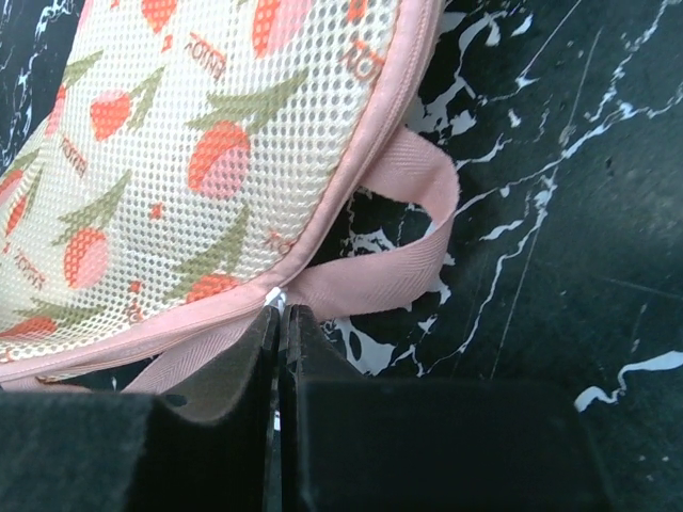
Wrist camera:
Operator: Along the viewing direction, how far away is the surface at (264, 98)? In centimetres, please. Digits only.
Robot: 14
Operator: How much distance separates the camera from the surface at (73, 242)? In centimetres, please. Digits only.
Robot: 17
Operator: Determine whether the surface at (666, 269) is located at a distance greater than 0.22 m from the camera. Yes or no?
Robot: no
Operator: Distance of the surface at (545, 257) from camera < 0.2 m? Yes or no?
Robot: yes
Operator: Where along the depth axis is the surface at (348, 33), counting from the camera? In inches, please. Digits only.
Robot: 5
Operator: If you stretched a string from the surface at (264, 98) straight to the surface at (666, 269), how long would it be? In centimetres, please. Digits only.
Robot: 11
